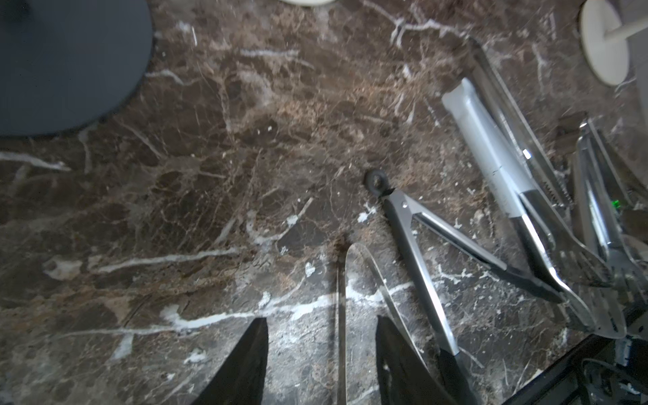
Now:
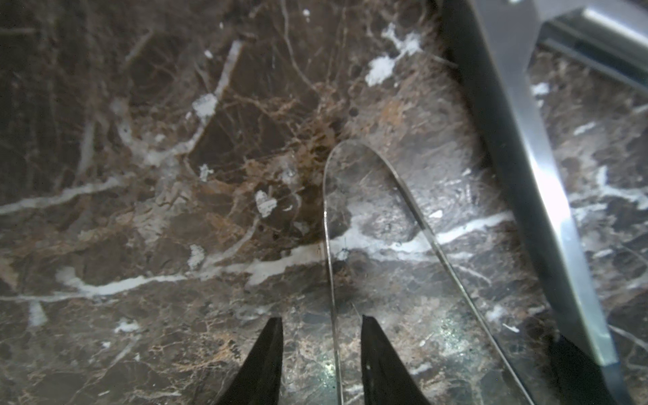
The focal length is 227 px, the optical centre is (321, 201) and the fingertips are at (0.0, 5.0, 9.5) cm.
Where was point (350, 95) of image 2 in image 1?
[351, 224]
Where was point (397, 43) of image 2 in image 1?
[368, 209]
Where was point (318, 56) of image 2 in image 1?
[341, 208]
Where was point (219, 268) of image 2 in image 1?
[276, 308]
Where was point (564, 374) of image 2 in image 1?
[445, 373]
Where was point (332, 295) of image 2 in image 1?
[336, 328]
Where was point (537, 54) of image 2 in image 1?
[412, 220]
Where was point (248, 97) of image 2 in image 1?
[311, 219]
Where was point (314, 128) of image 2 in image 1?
[336, 236]
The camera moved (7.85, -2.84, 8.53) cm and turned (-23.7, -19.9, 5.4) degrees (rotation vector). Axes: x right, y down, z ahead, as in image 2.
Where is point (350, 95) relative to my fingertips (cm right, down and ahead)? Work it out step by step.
Match in image 1: (351, 224)
Lens distortion: small
Without the rotation = (351, 224) rotated by (23.7, 19.9, -5.4) degrees = (442, 116)
Disparity in x = 442 - 350 = 92 px
Pixels from centre = 442 - 321 = 121 px
Depth = (focal length * move right - pixels from centre * move ahead) / disparity = (227 * 7.85 - 121 * 8.53) / 92 = (1781.95 - 1032.13) / 92 = 749.82 / 92 = 8.2 cm
Right of the camera: about 1.1 cm
Down from the camera: about -3.6 cm
From the fingertips = (right, down, depth) - fingertips = (1.1, -3.6, 8.2) - (0.0, 5.0, 9.5) = (1.1, -8.6, -1.3) cm
Between the fingers? no
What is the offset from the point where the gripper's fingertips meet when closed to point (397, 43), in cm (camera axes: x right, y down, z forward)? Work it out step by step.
Match in image 1: (368, 209)
Lens distortion: small
Without the rotation = (368, 209) rotated by (23.7, 19.9, -5.4) degrees = (466, 93)
Disparity in x = 466 - 397 = 69 px
Pixels from centre = 466 - 321 = 145 px
Depth = (focal length * move right - pixels from centre * move ahead) / disparity = (227 * 7.85 - 145 * 8.53) / 69 = (1781.95 - 1236.85) / 69 = 545.1 / 69 = 7.9 cm
Right of the camera: about 2.6 cm
Down from the camera: about -5.1 cm
From the fingertips = (right, down, depth) - fingertips = (2.6, -5.1, 7.9) - (0.0, 5.0, 9.5) = (2.6, -10.1, -1.6) cm
Between the fingers? no
